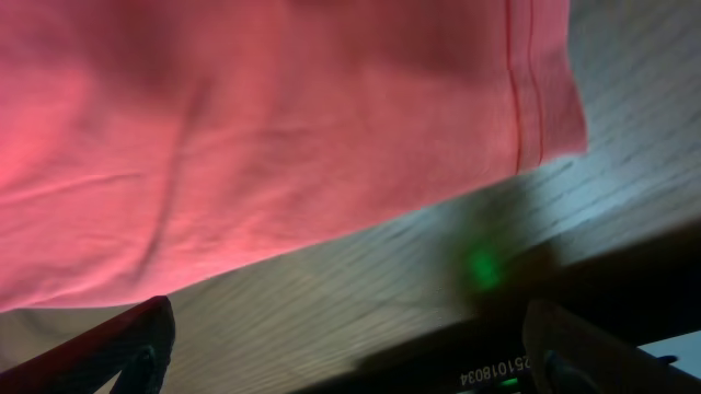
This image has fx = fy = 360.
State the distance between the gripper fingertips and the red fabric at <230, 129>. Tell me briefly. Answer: 0.082 m in a straight line.
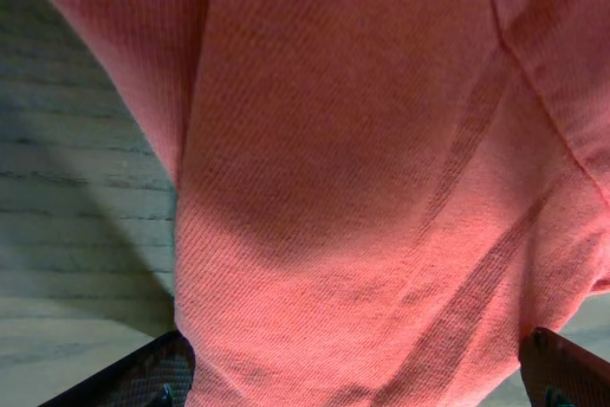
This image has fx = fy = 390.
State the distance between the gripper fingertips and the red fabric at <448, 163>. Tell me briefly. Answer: 0.051 m in a straight line.
